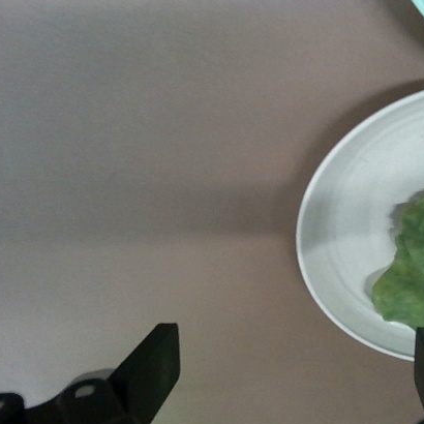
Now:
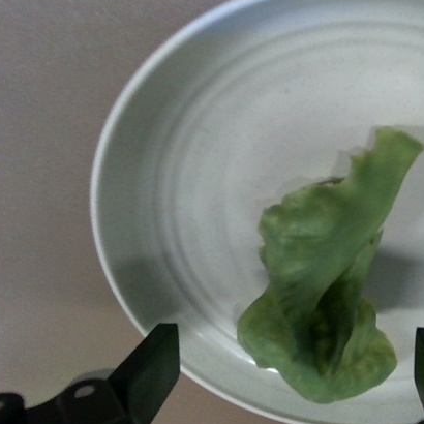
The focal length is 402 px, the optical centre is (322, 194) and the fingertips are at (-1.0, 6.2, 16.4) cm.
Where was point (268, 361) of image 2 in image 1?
[403, 310]
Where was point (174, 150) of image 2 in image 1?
[345, 174]
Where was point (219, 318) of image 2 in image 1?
[354, 287]
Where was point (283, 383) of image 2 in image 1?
[405, 329]
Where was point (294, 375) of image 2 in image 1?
out of view
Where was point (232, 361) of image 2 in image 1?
[362, 317]
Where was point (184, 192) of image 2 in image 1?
[344, 201]
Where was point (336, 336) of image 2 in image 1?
out of view
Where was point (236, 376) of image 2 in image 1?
[366, 327]
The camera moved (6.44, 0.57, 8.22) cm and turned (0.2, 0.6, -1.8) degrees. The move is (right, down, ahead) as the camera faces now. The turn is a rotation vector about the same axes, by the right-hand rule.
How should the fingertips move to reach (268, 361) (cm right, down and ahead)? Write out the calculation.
Match in image 1: (403, 310)
Lens distortion: small
Without the rotation = (403, 310) rotated by (-0.2, -0.6, 1.8) degrees = (395, 314)
Shift in x = 395 - 268 = 127 px
Pixels from centre = 395 - 322 = 73 px
Depth = (focal length * move right - pixels from centre * move ahead) / shift = (402 * 6.44 - 73 * 8.22) / 127 = (2588.88 - 600.06) / 127 = 1988.82 / 127 = 15.7 cm
Right of the camera = (x - centre x) * depth / focal length = (268 - 322) * 15.7 / 402 = -2.1 cm
Down from the camera = (y - centre y) * depth / focal length = (361 - 194) * 15.7 / 402 = 6.5 cm
Offset = (right, down, depth) - fingertips = (-2.1, 6.5, 15.7) - (-1.0, 6.2, 16.4) = (-1.1, 0.3, -0.7) cm
Between the fingers? yes
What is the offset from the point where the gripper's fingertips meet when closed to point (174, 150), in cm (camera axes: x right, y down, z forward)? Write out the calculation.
Match in image 1: (345, 174)
Lens distortion: small
Without the rotation = (345, 174) rotated by (-0.2, -0.6, 1.8) degrees = (341, 176)
Shift in x = 341 - 174 = 167 px
Pixels from centre = 341 - 322 = 19 px
Depth = (focal length * move right - pixels from centre * move ahead) / shift = (402 * 6.44 - 19 * 8.22) / 167 = (2588.88 - 156.18) / 167 = 2432.7 / 167 = 14.6 cm
Right of the camera = (x - centre x) * depth / focal length = (174 - 322) * 14.6 / 402 = -5.4 cm
Down from the camera = (y - centre y) * depth / focal length = (150 - 194) * 14.6 / 402 = -1.6 cm
Offset = (right, down, depth) - fingertips = (-5.4, -1.6, 14.6) - (-1.0, 6.2, 16.4) = (-4.4, -7.8, -1.8) cm
Between the fingers? no
